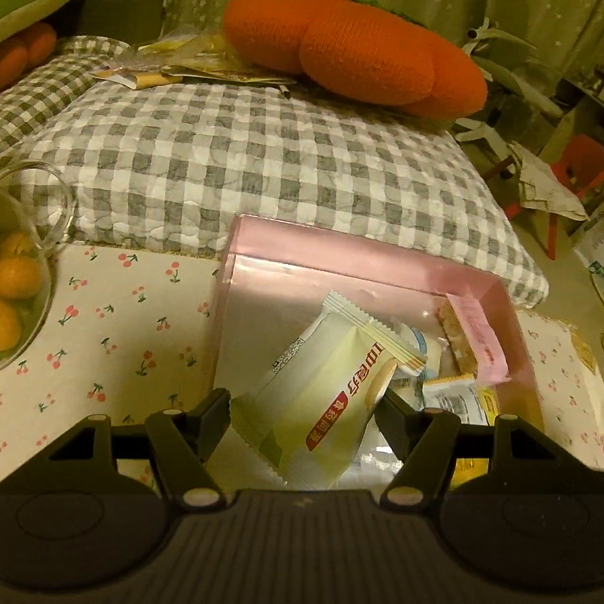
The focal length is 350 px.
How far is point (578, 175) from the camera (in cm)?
92.5
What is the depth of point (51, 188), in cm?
20.9
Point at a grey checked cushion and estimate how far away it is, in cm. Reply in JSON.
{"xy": [259, 154], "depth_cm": 26.0}
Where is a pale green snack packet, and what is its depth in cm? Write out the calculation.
Position in the image: (319, 400)
Edges: (265, 460), (388, 327)
Size in the image = sqrt((388 - 265)^2 + (460 - 327)^2) = 181 px
Real size ≈ 7.8 cm
Depth = focal length * real size / size in the image = 350 * 7.8 / 181 = 15.1 cm
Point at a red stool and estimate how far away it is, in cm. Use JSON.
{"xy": [580, 167], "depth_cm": 91.2}
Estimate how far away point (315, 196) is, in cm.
26.6
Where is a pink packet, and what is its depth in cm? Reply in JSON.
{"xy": [482, 339], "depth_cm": 25.8}
